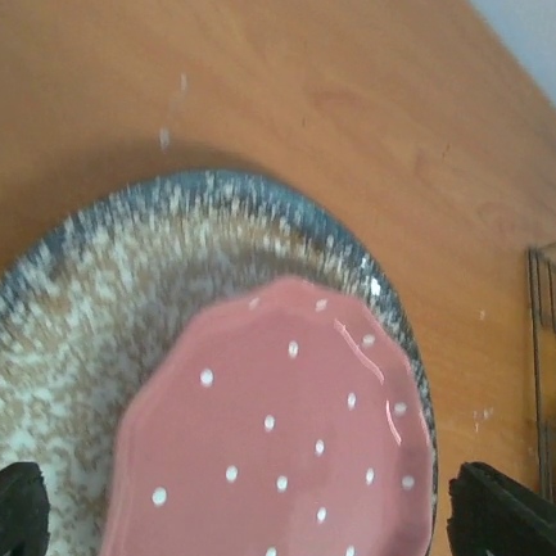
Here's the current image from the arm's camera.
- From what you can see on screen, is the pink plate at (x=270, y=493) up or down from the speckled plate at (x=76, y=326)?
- Down.
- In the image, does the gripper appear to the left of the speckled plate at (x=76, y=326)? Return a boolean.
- False
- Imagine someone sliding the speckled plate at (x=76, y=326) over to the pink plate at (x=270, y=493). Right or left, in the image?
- Right.
